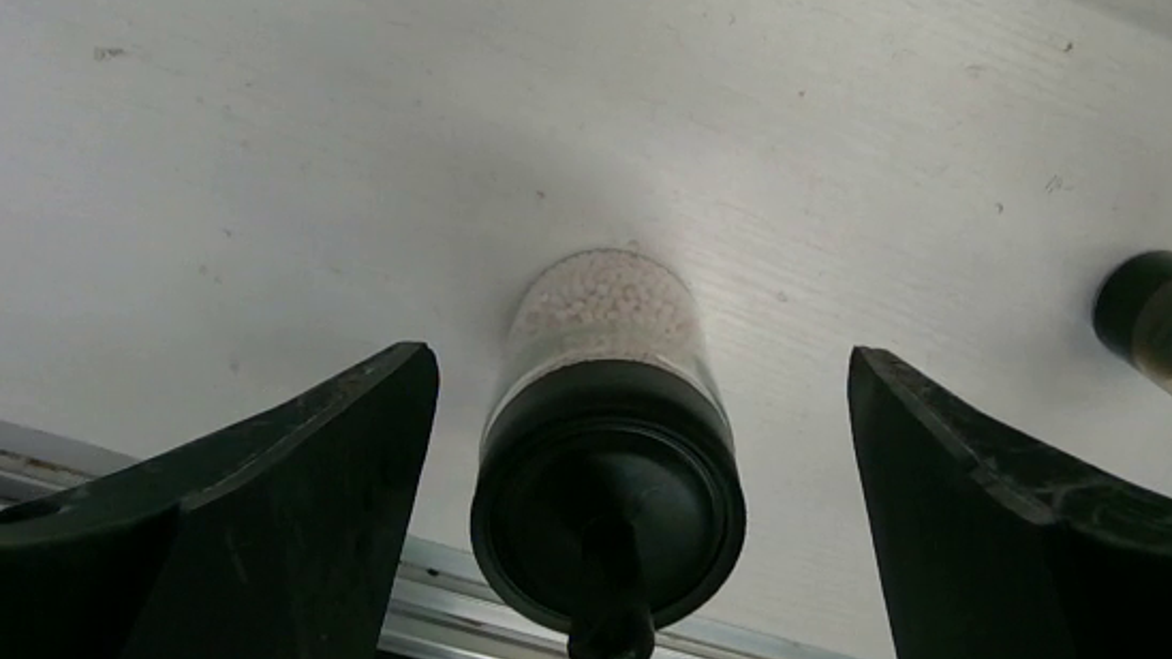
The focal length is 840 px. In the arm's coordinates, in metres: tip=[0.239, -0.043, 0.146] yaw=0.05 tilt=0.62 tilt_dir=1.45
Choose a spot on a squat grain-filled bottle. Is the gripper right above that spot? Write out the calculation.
Squat grain-filled bottle: pixel (610, 452)
Spot straight below the gripper: (608, 210)
Offset right in the picture: about -0.004 m
Offset up in the picture: about -0.028 m
Picture right, in the arm's axes = (cos(yaw), sin(yaw)) = (cos(0.05), sin(0.05)) = (0.999, 0.050)
Picture up, in the arm's axes = (-sin(yaw), cos(yaw)) = (-0.050, 0.999)
Move = offset right * picture right + offset up * picture up = -0.004 * (0.999, 0.050) + (-0.028) * (-0.050, 0.999) = (-0.003, -0.028) m
New position = tip + move = (0.239, -0.043) + (-0.003, -0.028) = (0.236, -0.071) m
Length of the move = sqrt((-0.003)^2 + (-0.028)^2) = 0.028 m
Lined up (within 0.02 m)? 0.028 >= 0.02, so no
